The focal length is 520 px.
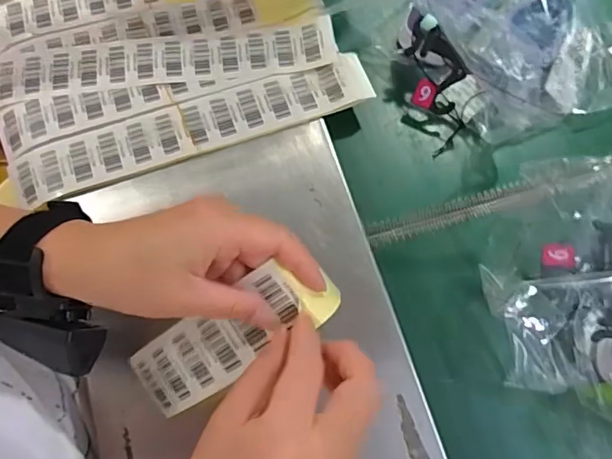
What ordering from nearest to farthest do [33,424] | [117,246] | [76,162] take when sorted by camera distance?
1. [117,246]
2. [33,424]
3. [76,162]

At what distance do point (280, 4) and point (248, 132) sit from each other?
0.137m

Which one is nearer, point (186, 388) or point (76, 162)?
point (186, 388)

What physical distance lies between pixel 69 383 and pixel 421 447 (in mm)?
271

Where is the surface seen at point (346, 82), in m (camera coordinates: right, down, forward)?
(0.036, -0.131, 0.465)

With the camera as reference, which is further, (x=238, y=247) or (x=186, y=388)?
(x=186, y=388)

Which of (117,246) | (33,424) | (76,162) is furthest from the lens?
(76,162)

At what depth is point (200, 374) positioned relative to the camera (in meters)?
0.343

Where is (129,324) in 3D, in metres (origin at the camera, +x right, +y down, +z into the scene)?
(-0.162, 0.087, 0.474)

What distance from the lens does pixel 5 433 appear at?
322mm

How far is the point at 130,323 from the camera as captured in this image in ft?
1.555

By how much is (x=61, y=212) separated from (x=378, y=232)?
0.844 ft

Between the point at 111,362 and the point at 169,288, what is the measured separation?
214mm

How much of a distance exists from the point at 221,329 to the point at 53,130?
0.821 feet

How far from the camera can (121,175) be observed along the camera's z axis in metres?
0.438

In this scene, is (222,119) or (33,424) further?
(222,119)

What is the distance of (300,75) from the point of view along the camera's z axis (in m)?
0.472

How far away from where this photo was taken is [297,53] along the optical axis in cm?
47.6

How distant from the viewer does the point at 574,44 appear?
0.471 metres

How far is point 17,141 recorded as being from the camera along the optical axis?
0.453 metres

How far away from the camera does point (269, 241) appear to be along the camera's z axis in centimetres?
29.3

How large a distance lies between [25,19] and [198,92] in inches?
7.33

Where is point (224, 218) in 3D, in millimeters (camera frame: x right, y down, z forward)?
(-45, -6, 288)
